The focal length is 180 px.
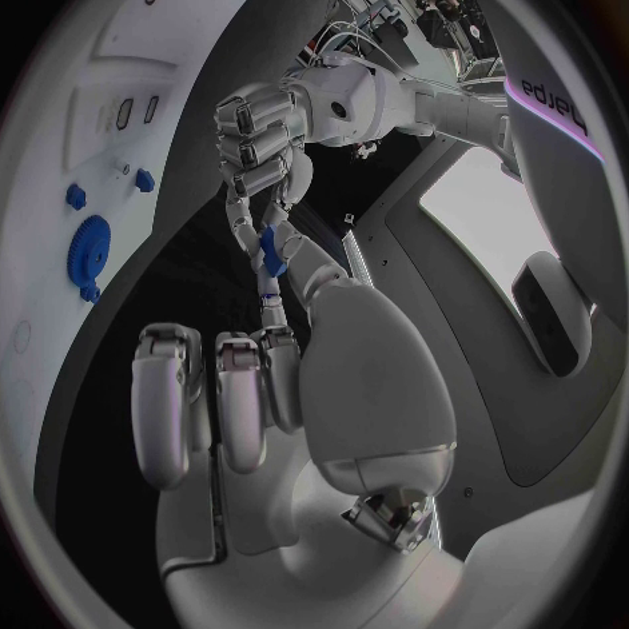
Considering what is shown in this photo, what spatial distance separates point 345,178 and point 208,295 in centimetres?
243.9

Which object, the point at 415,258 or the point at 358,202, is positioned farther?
the point at 358,202

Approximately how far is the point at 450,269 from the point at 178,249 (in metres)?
1.98

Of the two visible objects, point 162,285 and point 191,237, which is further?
point 191,237

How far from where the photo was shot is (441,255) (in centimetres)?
145.2

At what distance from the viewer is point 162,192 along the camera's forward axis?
0.20 m

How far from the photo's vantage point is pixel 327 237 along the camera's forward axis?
97.05 inches

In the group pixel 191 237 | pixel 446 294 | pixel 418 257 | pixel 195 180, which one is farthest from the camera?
pixel 418 257

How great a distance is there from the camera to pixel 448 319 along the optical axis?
125.4 centimetres

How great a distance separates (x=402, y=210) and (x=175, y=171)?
247.1 centimetres

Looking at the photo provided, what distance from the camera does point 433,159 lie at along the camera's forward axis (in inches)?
71.67

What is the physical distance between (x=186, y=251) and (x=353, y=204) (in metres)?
2.58

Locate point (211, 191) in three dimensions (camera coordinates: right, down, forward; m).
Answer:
(-0.336, -0.326, 0.477)

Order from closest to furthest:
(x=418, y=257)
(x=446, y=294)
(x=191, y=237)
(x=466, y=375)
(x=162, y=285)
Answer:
1. (x=162, y=285)
2. (x=191, y=237)
3. (x=466, y=375)
4. (x=446, y=294)
5. (x=418, y=257)

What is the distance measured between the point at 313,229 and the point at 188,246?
66.18 inches

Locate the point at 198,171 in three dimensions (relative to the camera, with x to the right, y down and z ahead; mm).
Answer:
(-255, -255, 296)

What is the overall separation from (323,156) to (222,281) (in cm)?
216.4

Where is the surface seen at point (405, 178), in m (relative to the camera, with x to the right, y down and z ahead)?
(1.357, -1.613, 2.174)

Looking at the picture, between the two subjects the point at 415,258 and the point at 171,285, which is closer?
the point at 171,285

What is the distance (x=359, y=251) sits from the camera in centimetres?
248.9

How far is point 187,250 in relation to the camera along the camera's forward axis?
674mm

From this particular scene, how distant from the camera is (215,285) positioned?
0.72 metres

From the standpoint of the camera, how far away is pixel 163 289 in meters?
0.52
